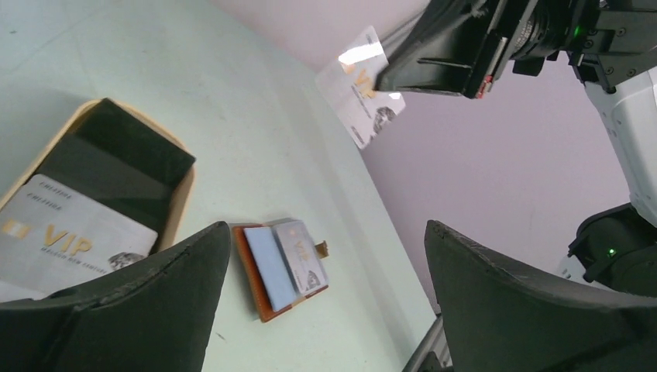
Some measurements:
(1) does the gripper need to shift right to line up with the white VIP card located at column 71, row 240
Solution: No
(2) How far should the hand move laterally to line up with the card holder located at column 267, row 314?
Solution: 6 cm left, approximately.
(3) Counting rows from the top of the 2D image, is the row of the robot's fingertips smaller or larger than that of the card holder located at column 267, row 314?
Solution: The row number is smaller for the robot's fingertips.
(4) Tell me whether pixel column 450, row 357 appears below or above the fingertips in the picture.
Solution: Pixel column 450, row 357 appears below the fingertips in the picture.
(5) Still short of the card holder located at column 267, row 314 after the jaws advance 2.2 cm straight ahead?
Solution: Yes
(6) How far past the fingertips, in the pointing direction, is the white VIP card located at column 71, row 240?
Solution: 3 cm along the approach axis.
